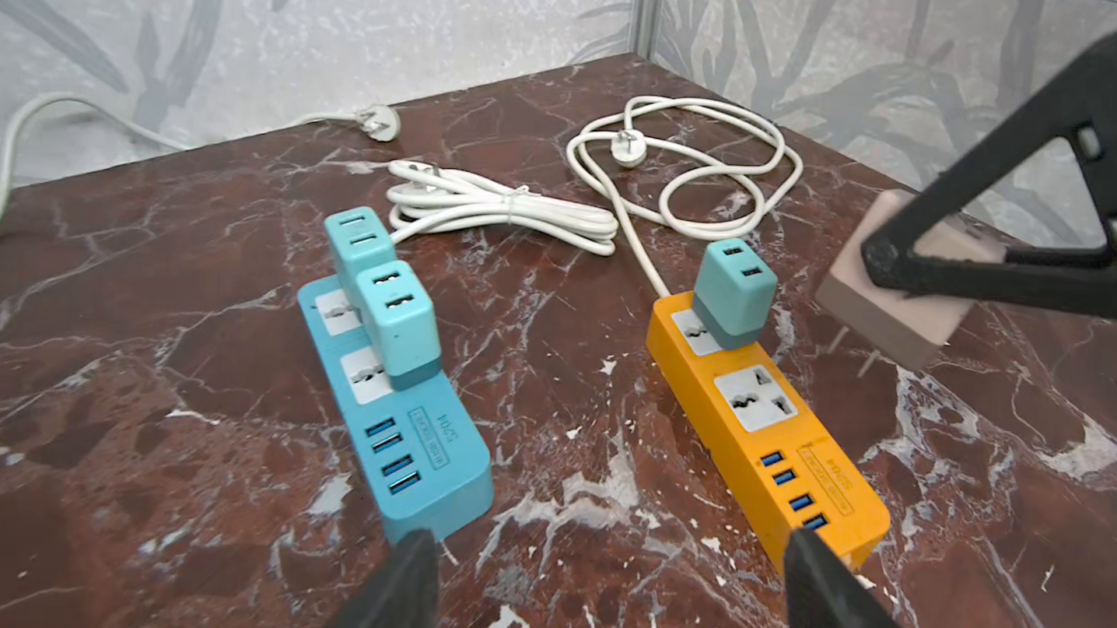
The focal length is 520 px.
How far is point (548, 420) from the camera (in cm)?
29.4
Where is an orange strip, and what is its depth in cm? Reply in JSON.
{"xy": [765, 436], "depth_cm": 26.4}
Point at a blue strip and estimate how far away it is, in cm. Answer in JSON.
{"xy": [416, 443], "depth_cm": 24.2}
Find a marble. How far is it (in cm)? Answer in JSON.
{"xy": [110, 443], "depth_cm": 25.9}
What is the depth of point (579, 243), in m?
0.39
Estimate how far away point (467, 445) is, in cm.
24.4
